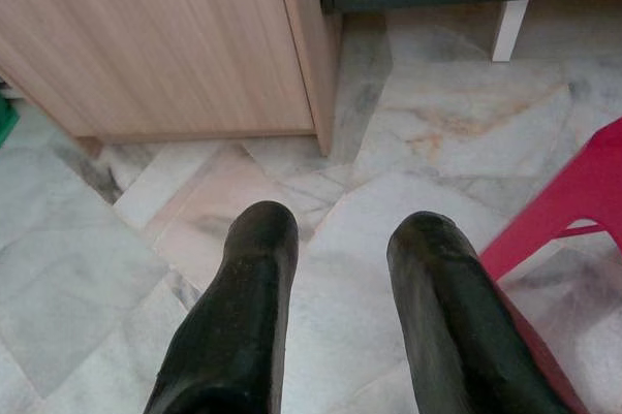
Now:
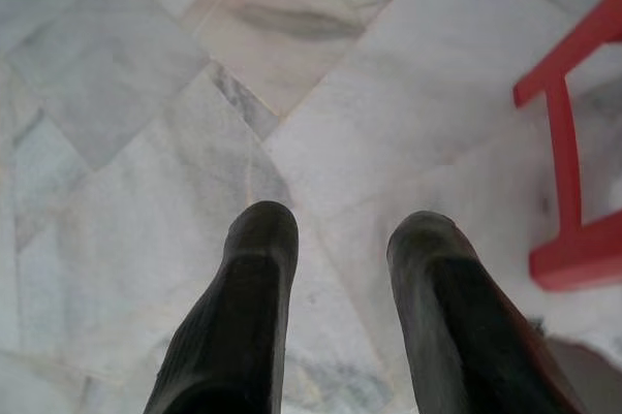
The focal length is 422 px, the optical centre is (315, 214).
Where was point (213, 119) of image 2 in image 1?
[172, 330]
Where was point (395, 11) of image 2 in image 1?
[339, 214]
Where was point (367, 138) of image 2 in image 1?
[326, 339]
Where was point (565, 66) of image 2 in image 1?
[494, 270]
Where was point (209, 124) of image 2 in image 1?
[168, 335]
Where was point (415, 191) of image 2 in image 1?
[380, 393]
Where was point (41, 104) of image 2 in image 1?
out of view
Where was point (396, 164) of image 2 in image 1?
[357, 365]
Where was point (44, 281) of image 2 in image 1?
out of view
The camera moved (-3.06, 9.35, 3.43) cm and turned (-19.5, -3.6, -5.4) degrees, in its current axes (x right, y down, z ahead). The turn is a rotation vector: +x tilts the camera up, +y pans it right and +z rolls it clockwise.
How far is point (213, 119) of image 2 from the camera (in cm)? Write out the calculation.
Same point in image 1: (172, 330)
Lens distortion: small
Corrected for the turn = (172, 330) rotated by (19.5, 3.6, 5.4) degrees = (202, 171)
Shift in y = 171 − 119 = 52 px
Pixels from centre = 171 − 214 = -43 px
Depth = (focal length × move down − pixels from centre × move ahead) ÷ shift = (422 × 9.35 − (-43) × 3.43) ÷ 52 = (3945.7 − (-147.49)) ÷ 52 = 4093.19 ÷ 52 = 78.7 cm
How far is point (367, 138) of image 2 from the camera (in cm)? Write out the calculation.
Same point in image 1: (326, 339)
Lens distortion: small
Corrected for the turn = (326, 339) rotated by (19.5, 3.6, 5.4) degrees = (347, 194)
Shift in y = 194 − 138 = 56 px
Pixels from centre = 194 − 214 = -20 px
Depth = (focal length × move down − pixels from centre × move ahead) ÷ shift = (422 × 9.35 − (-20) × 3.43) ÷ 56 = (3945.7 − (-68.6)) ÷ 56 = 4014.3 ÷ 56 = 71.7 cm
